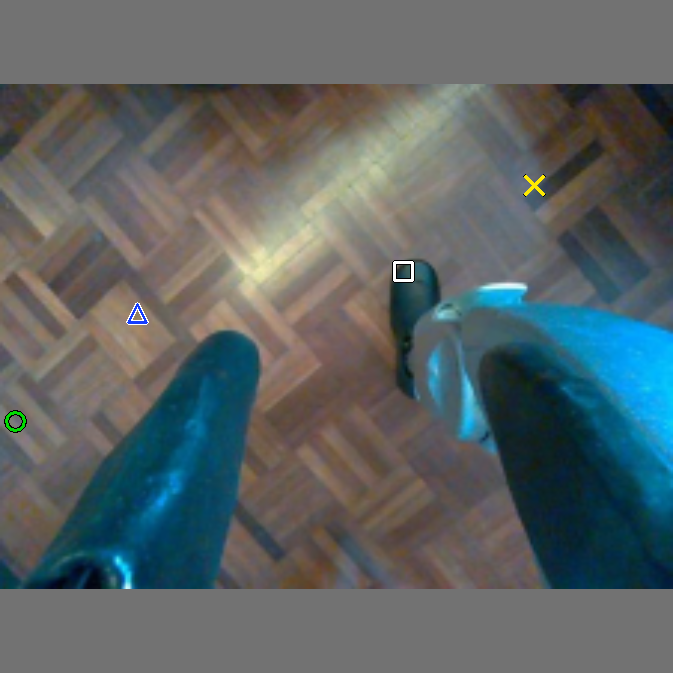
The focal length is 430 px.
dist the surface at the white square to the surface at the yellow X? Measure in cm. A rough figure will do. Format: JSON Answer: {"answer_cm": 22}
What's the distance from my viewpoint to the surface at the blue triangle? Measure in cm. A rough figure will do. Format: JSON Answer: {"answer_cm": 66}
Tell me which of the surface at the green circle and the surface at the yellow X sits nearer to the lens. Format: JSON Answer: {"answer": "surface at the yellow X"}
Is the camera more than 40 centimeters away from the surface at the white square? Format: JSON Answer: {"answer": true}
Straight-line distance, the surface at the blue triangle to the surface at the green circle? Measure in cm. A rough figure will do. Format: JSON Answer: {"answer_cm": 28}
